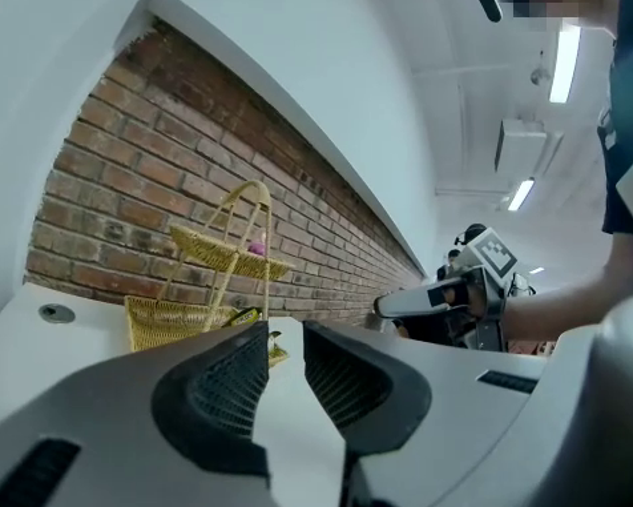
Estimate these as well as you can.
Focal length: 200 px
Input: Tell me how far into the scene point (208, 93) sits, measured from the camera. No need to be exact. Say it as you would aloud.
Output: Sixteen inches
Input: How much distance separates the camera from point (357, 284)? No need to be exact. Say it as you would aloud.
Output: Fifty-six inches
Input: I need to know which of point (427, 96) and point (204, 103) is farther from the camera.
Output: Point (427, 96)
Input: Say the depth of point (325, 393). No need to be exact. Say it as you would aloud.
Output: Four inches
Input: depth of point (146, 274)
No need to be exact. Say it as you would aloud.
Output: Sixteen inches
